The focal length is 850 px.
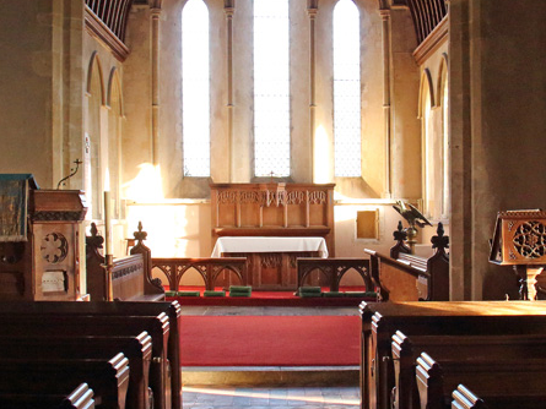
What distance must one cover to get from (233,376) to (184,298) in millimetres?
4888

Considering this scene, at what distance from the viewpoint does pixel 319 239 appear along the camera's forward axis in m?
13.5

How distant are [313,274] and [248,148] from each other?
3.88 metres

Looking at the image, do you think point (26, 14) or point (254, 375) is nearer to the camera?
point (254, 375)

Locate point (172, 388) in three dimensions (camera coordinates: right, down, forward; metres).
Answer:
(-0.53, 0.97, 4.47)

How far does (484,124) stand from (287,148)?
26.0 feet

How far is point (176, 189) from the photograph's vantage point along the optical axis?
1550cm

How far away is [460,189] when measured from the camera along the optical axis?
8.03 meters

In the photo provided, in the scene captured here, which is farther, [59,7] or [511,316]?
[59,7]

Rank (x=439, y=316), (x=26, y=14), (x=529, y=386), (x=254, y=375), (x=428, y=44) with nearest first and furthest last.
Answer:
(x=529, y=386) < (x=439, y=316) < (x=254, y=375) < (x=26, y=14) < (x=428, y=44)

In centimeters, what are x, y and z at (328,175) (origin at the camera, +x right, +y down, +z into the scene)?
(100, -52, 1546)

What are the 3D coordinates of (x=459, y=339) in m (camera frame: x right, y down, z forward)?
(0.70, 0.51, 3.18)

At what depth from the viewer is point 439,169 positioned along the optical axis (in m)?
13.8

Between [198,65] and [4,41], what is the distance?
312 inches

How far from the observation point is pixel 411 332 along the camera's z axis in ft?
12.7

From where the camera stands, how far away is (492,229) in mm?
7911

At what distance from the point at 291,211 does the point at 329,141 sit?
176 centimetres

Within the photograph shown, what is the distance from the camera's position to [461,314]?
13.6ft

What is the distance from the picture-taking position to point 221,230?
566 inches

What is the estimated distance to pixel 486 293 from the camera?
7.89m

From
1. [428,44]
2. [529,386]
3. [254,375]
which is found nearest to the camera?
[529,386]

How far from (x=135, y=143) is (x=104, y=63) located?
210 cm

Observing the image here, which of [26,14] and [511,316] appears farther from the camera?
[26,14]
